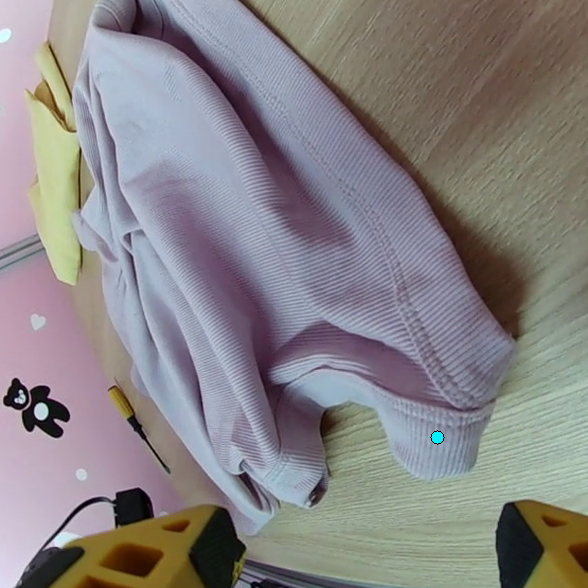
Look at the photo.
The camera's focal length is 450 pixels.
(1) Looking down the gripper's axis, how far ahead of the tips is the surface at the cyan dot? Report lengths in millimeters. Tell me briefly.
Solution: Estimated 44mm.
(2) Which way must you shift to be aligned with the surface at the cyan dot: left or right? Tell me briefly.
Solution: Right for the surface at the cyan dot.
